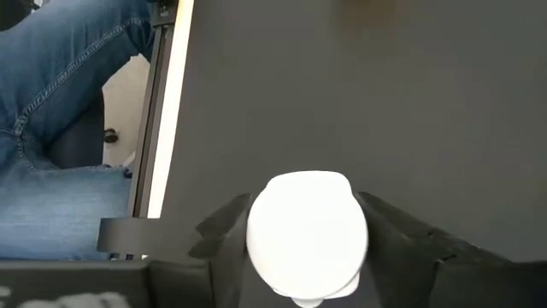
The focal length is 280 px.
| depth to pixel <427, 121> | 0.168m |
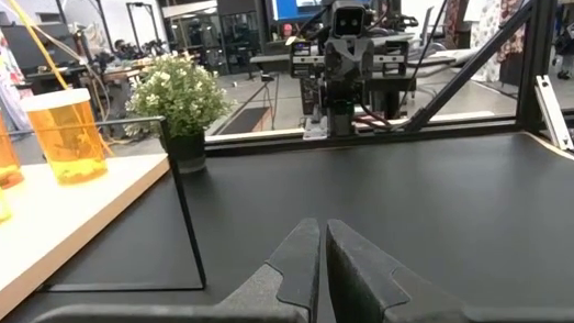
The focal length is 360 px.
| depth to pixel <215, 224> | 0.490m |
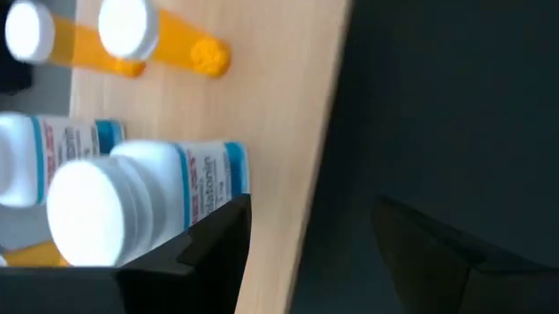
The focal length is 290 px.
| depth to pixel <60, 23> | 0.139m |
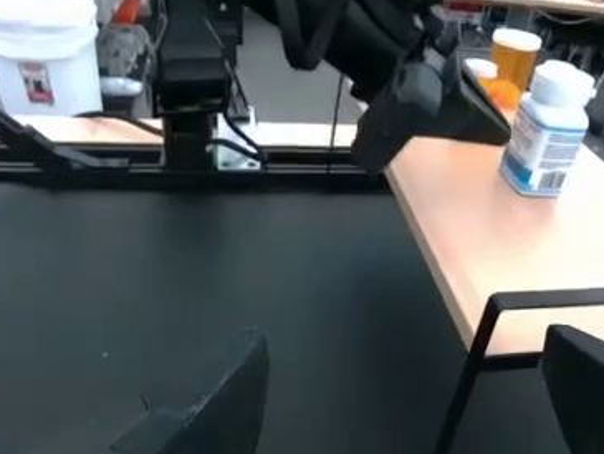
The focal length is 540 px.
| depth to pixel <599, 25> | 2.765m |
